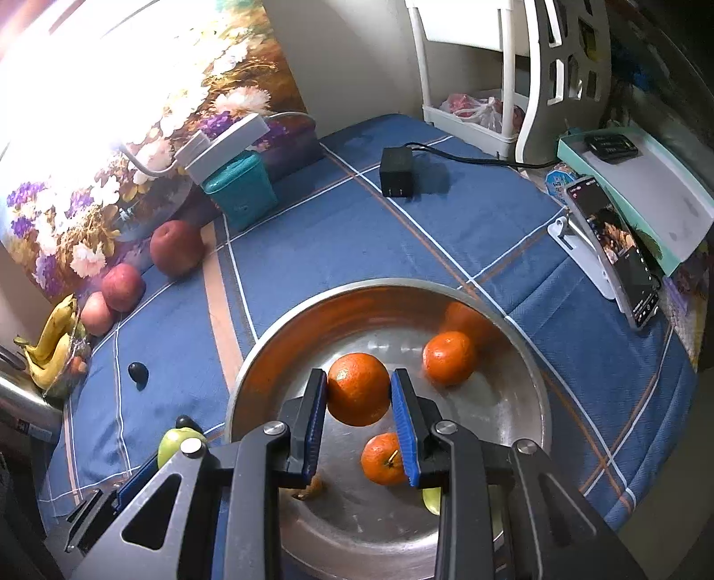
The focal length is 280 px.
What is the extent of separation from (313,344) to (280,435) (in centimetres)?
15.1

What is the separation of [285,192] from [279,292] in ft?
0.58

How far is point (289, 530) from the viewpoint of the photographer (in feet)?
0.47

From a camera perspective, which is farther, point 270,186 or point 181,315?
point 270,186

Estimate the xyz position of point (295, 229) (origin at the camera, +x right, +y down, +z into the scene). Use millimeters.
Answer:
(-72, -92, 314)

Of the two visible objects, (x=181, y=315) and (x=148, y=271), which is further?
(x=148, y=271)

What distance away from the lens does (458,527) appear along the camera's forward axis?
41 mm

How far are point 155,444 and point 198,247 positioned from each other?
0.25 metres

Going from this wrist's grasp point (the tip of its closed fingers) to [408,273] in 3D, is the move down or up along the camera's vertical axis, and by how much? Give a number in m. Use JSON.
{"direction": "up", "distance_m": 0.068}

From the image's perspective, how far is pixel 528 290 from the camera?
21.7 centimetres

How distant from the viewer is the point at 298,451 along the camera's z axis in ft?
0.23

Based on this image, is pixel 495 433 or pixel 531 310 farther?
pixel 531 310

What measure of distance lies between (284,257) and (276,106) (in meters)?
0.24

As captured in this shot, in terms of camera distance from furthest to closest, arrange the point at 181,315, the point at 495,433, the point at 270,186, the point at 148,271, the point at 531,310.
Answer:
the point at 148,271 → the point at 270,186 → the point at 181,315 → the point at 531,310 → the point at 495,433

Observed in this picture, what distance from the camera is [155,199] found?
0.30 m

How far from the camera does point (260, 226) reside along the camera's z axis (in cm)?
33.1

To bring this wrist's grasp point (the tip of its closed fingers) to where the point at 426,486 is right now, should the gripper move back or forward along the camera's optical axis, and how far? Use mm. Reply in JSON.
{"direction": "back", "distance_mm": 64}

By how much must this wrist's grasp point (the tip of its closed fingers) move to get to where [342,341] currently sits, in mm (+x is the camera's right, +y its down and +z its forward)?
(-12, -7, 97)

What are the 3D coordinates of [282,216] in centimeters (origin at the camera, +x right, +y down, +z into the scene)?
(-9.5, -11.8, 33.3)

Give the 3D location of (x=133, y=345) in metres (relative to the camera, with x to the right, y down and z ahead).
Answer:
(-0.306, 0.053, 0.283)

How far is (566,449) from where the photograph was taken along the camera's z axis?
0.14 metres

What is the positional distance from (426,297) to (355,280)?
7.9cm

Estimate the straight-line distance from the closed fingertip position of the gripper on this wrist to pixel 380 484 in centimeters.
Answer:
8.6

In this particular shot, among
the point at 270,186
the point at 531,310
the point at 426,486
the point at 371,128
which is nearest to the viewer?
the point at 426,486

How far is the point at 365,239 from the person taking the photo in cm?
28.3

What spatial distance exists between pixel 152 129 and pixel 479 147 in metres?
0.52

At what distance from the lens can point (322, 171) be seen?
370mm
